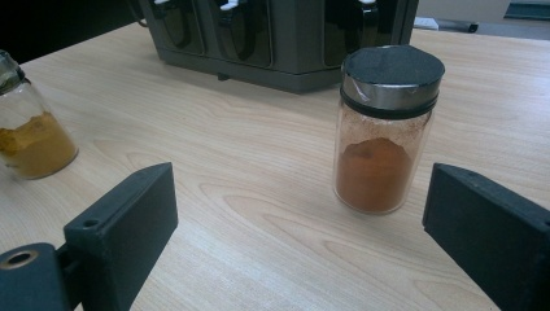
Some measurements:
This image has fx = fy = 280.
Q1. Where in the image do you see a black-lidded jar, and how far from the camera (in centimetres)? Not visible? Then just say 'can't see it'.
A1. (384,130), 17.5 cm

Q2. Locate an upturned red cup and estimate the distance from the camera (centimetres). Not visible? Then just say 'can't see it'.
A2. can't see it

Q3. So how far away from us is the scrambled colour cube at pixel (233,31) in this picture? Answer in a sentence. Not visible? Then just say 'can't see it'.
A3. can't see it

